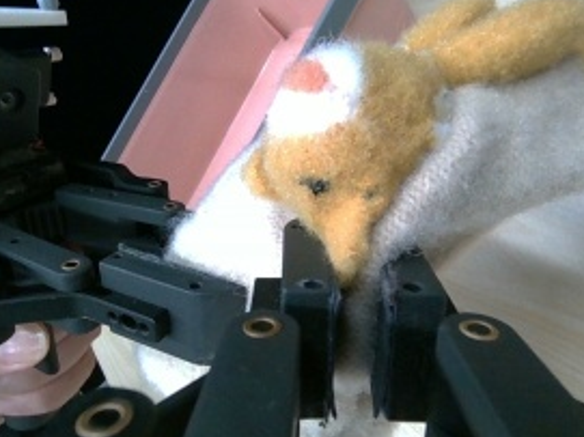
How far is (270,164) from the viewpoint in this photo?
0.098 m

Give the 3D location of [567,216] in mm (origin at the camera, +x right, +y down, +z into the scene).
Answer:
(128, -1, 215)

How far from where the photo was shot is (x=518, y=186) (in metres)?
0.107

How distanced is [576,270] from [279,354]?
19.0cm

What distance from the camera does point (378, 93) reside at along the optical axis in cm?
8.7

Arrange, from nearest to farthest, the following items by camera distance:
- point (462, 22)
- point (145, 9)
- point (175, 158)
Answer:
point (462, 22) → point (175, 158) → point (145, 9)

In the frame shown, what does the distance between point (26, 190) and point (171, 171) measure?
25.4cm

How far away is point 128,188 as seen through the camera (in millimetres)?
184

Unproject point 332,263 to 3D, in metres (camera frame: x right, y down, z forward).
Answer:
(0.008, 0.009, 0.092)

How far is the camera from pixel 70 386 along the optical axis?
0.658 ft

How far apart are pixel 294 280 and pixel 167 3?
2.973 feet

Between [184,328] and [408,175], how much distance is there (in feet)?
0.190

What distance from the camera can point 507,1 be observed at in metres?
0.290

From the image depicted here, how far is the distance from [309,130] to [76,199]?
117 millimetres

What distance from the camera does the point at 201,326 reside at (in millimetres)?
98

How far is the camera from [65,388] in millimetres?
199

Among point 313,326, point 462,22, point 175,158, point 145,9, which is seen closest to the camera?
point 313,326

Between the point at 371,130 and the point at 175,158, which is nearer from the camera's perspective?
the point at 371,130

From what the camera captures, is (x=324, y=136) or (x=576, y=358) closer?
(x=324, y=136)

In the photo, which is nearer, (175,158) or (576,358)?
(576,358)

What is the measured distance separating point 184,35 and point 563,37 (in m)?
0.357

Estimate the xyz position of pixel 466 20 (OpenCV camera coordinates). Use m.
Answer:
(0.039, -0.045, 0.104)

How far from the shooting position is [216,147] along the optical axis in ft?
1.446
